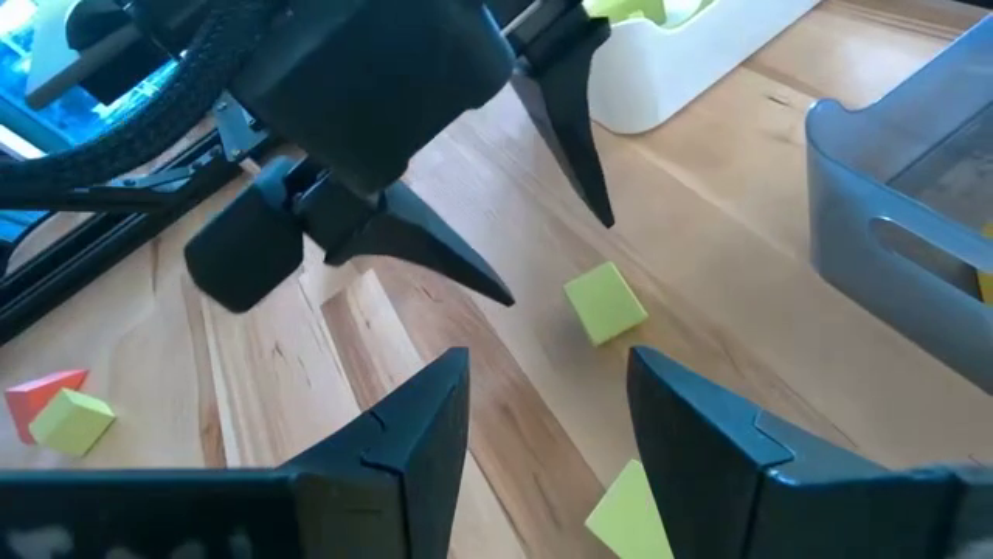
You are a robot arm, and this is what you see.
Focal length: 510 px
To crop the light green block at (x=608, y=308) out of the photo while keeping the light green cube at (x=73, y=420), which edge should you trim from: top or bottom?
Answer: top
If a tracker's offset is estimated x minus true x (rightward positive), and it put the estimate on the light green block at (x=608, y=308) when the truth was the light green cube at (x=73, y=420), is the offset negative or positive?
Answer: positive
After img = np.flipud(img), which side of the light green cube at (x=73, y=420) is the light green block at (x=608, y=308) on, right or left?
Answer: right
